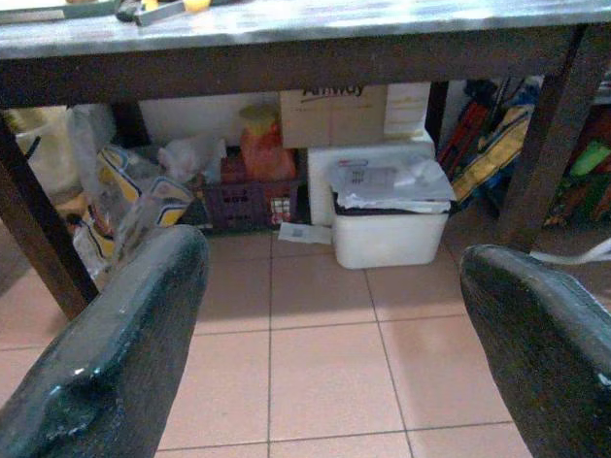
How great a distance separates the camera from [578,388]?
61 millimetres

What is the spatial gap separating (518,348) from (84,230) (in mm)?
1292

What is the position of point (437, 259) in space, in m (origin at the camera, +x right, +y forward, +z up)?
(0.388, 1.157, -0.089)

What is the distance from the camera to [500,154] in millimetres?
1002

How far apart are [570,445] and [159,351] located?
71 millimetres

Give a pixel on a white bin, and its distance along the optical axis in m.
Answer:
[389, 222], 1.021 m

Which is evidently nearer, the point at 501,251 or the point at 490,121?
the point at 501,251

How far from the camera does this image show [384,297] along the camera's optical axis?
105.9 centimetres

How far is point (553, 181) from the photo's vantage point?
750 millimetres

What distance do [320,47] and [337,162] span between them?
1.882 ft

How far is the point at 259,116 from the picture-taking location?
1156mm

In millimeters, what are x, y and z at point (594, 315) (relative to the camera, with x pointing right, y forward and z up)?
(48, 65, -14)

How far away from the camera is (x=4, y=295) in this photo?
114.5cm

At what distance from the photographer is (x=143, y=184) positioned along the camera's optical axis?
1072mm

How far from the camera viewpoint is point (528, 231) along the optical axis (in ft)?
2.725

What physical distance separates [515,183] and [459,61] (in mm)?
326

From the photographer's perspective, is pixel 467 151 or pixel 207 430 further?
pixel 467 151

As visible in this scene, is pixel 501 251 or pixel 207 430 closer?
pixel 501 251
